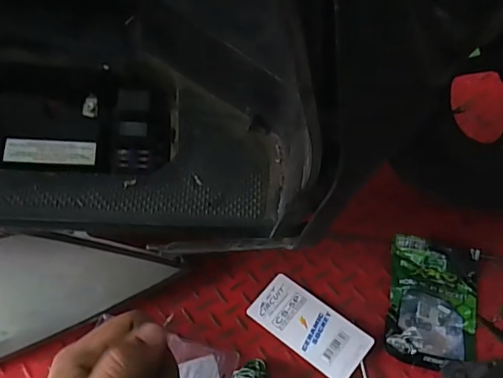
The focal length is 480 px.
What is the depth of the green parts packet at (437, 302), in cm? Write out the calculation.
Edges: (431, 241), (431, 370)
Real size ≈ 15.6 cm
Apparent size = 370 - 241 = 129 px
Distance from the camera = focal length × real size / apparent size = 480 × 15.6 / 129 = 58.0 cm
